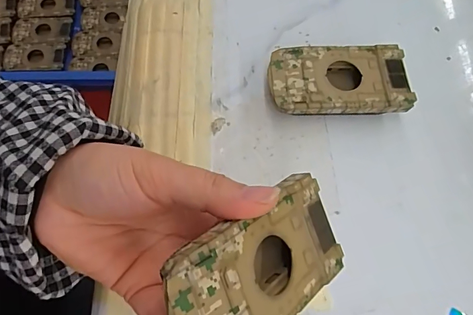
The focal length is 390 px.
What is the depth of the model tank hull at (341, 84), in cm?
29.1
